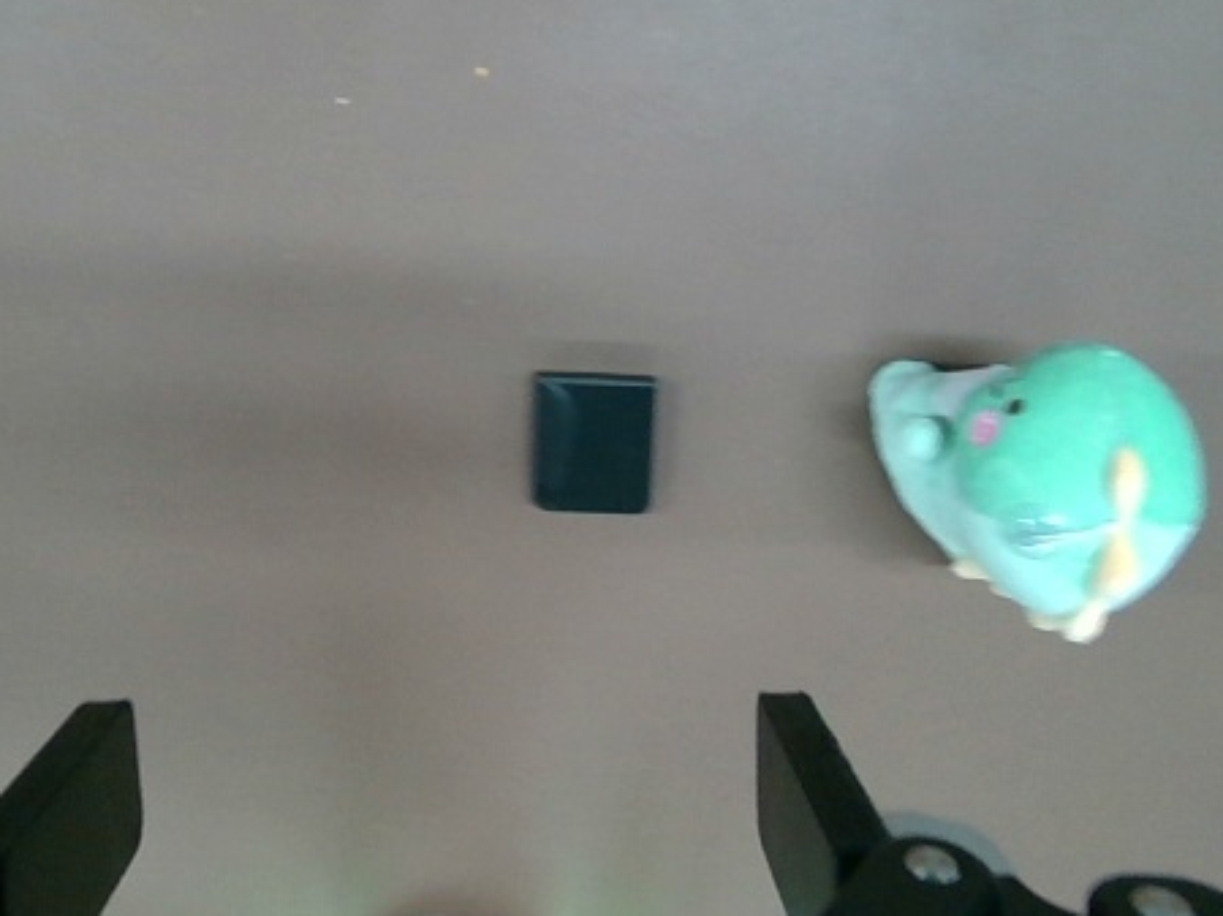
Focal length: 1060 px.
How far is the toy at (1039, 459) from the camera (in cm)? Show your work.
Real span: about 12.2 cm
Edges: (1028, 361), (1058, 628)
Span in the image = sqrt((1058 - 1028)^2 + (628 - 361)^2) = 269 px
Depth = focal length * real span / span in the image = 1060 * 12.2 / 269 = 48.1 cm
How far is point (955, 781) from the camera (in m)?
0.664
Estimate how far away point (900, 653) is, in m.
0.651
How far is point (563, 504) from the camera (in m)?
0.638
